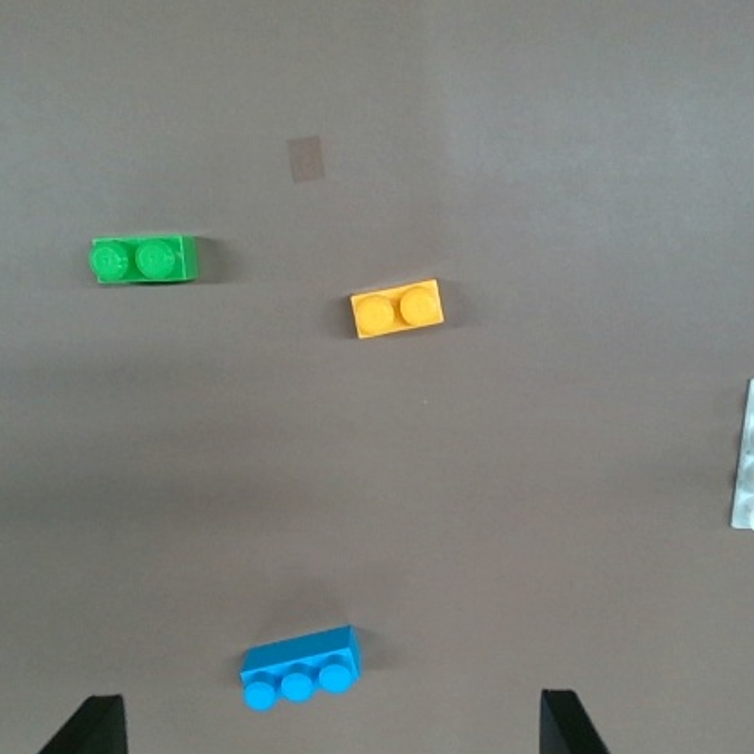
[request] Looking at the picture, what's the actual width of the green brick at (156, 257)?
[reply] around 30mm
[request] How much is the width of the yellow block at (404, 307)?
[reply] around 32mm
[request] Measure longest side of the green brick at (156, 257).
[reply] around 72mm
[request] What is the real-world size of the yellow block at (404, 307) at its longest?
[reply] around 59mm
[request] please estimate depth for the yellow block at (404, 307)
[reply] around 487mm
